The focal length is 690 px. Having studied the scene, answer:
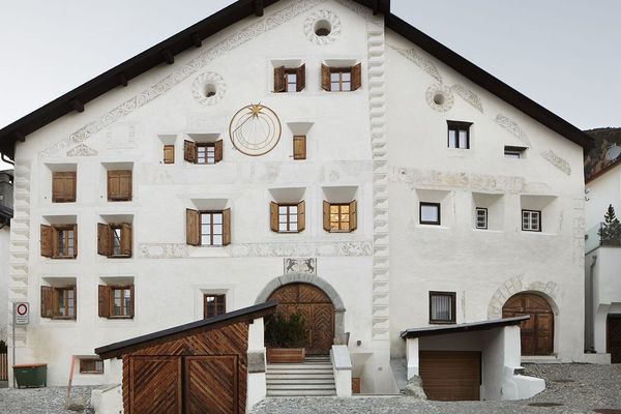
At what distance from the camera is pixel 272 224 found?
2098cm

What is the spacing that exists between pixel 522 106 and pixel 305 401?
12309mm

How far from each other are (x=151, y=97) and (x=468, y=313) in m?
12.0

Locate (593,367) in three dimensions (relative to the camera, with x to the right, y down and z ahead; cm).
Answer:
(858, 488, 2083)

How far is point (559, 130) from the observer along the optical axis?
22.9 meters

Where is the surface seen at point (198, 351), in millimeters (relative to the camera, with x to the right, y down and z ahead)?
(-2822, 3628, 17266)

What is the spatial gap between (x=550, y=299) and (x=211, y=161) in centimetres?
1180

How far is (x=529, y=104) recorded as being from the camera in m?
22.4

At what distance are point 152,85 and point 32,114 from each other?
3.74m

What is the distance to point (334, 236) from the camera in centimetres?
2089

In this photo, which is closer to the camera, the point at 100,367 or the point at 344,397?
the point at 344,397

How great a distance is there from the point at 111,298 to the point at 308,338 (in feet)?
20.5

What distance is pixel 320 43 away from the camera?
21578mm

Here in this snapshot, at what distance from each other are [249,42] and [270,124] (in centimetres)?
273

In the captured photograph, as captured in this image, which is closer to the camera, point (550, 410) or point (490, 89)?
point (550, 410)

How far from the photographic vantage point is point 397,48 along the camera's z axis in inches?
869

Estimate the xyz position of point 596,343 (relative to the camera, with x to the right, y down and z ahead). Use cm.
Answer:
(963, 458, 2312)

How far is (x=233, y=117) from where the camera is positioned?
21.3 meters

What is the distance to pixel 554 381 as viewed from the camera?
60.4 feet

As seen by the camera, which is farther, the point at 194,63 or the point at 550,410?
the point at 194,63

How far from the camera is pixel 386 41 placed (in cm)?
2203
